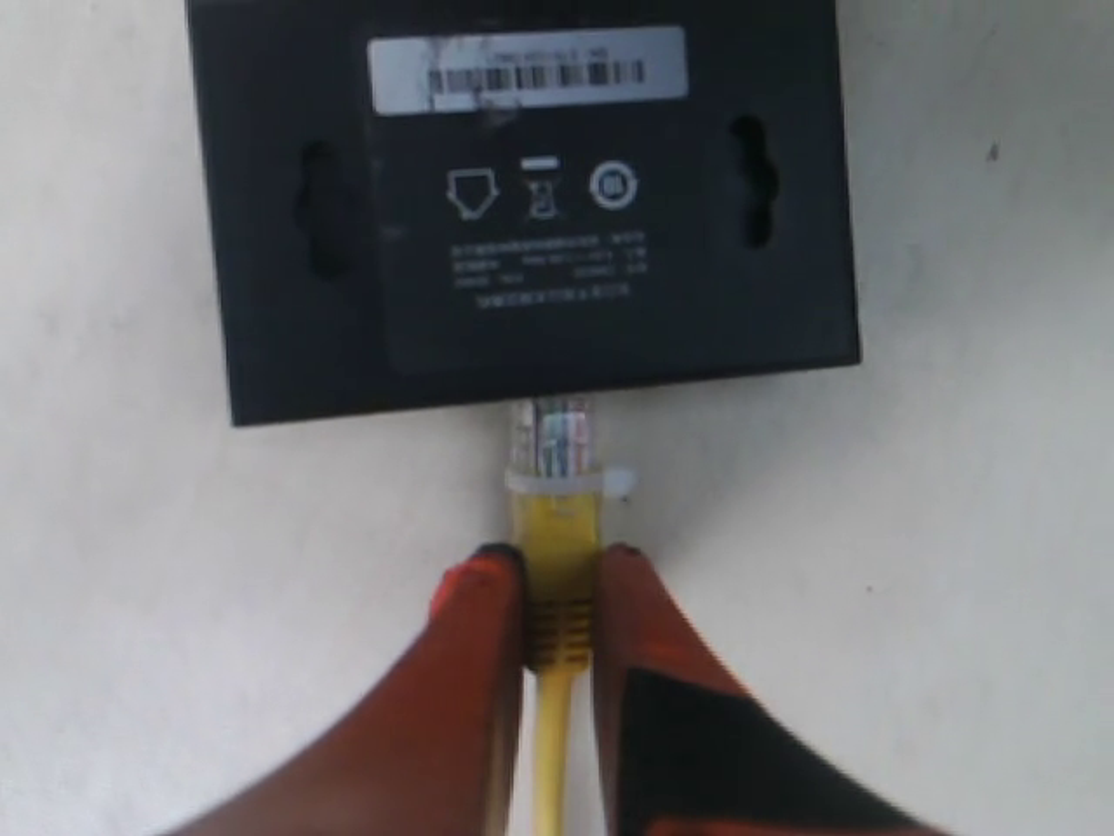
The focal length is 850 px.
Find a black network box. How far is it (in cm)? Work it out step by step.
Position in the image: (477, 199)
Endpoints: (212, 213), (844, 155)
Apparent size = sqrt((844 - 212)**2 + (213 - 155)**2) = 635 px
True size ~ 7.8 cm
Distance from the camera = focal length * true size / apparent size = 850 * 7.8 / 635 = 10.4 cm
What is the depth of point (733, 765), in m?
0.069
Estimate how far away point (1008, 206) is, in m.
0.141
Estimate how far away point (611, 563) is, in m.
0.108
